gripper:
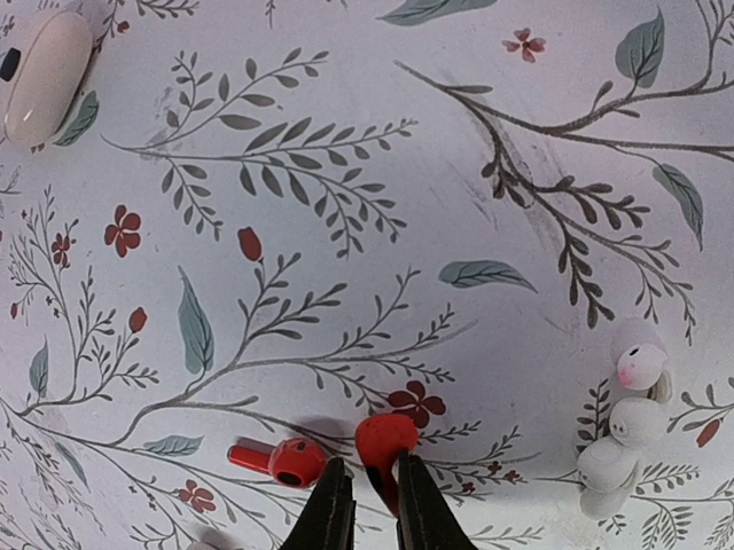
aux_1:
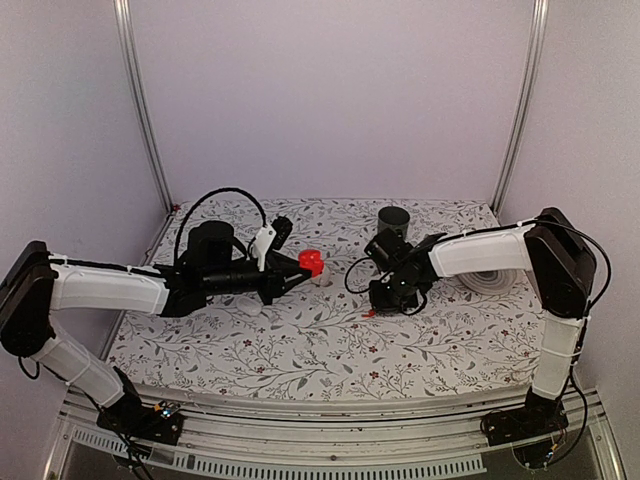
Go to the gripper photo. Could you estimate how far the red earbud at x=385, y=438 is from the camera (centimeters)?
9.1 centimetres.
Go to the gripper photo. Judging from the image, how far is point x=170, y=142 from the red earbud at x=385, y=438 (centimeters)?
10.4 centimetres.
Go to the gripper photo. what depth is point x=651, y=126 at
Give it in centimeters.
8.4 centimetres.
